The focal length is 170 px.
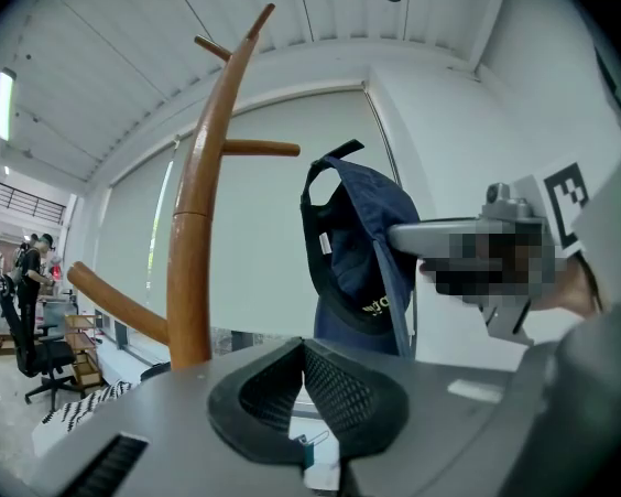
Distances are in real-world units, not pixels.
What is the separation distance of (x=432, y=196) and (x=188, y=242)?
2.423 ft

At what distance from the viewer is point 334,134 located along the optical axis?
0.926 metres

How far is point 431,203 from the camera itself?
56.8 centimetres

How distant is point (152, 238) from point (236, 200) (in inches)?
33.28

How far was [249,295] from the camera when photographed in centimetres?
80.1

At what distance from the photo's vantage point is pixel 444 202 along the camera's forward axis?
1.756 ft

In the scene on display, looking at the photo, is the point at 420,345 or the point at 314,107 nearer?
the point at 420,345

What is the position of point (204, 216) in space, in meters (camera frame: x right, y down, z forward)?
(-0.077, -0.024, 0.107)

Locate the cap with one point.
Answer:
[355, 250]

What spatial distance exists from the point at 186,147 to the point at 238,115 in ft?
1.842

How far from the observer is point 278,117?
3.391 feet

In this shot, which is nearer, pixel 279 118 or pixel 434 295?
pixel 434 295

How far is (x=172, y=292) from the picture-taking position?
0.285 ft

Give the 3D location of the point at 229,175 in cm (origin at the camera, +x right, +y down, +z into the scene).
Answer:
(-52.8, -49.0, 98.2)

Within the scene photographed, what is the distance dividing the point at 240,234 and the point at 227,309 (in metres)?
0.424

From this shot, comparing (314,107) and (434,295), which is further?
(314,107)

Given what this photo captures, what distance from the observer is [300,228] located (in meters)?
0.833

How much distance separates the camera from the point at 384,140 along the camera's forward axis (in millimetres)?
871
